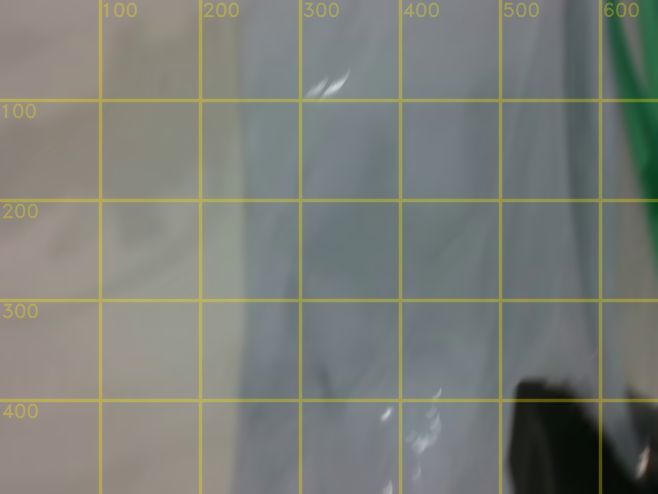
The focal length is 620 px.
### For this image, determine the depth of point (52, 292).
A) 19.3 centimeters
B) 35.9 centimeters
B)

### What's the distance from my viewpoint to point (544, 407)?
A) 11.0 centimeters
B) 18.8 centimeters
A)

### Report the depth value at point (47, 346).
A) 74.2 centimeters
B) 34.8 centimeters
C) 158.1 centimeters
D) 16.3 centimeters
B)

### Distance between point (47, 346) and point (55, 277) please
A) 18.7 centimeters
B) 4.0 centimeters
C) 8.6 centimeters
B)

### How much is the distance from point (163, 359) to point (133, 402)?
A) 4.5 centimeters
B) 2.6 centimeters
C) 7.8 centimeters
B)

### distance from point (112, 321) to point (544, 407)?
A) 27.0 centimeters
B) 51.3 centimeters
A)

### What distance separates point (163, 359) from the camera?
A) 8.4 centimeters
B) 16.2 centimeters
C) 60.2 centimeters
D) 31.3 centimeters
D)

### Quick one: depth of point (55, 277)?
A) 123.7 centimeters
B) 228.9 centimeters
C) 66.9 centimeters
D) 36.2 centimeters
D)

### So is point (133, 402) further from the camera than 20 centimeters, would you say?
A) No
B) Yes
B)

